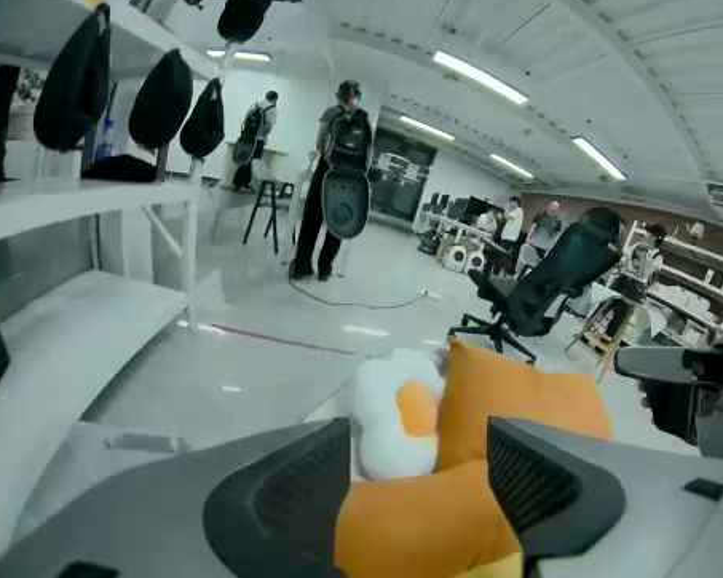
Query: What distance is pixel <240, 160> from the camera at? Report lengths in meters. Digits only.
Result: 3.5
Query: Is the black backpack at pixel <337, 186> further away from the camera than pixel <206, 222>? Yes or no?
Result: no
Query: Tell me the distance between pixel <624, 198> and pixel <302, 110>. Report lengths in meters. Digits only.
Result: 6.1
